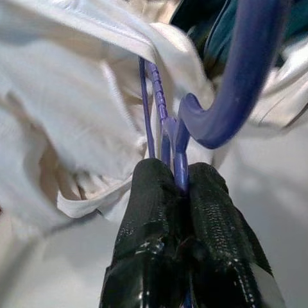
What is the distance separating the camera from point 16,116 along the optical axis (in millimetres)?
201

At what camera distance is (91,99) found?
0.21 m

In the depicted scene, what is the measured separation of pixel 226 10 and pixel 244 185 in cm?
14.1

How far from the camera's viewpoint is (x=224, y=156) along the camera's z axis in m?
0.22

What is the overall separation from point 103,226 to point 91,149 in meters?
0.09

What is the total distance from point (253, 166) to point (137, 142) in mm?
97

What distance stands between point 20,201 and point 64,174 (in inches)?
1.77

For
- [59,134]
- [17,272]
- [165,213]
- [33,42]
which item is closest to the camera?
[165,213]

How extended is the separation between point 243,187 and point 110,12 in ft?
0.51

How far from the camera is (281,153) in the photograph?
190 mm

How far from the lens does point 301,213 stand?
15.6cm

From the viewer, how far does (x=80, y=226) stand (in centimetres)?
28.3

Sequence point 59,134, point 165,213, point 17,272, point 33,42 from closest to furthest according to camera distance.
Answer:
point 165,213 → point 33,42 → point 59,134 → point 17,272

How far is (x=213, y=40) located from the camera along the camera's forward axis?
0.22m

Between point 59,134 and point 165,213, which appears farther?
point 59,134

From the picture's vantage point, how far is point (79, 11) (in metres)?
0.17

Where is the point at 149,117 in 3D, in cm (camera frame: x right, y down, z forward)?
(-0.4, -3.0, 20.9)

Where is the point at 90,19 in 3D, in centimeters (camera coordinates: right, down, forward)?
(-4.2, -8.9, 16.8)

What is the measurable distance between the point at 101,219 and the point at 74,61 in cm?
15.8

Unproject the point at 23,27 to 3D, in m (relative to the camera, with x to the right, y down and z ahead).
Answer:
(-0.088, -0.086, 0.174)

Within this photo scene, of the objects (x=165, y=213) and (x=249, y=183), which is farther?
(x=249, y=183)

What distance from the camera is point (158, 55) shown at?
0.590 ft

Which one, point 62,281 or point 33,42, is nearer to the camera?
point 33,42
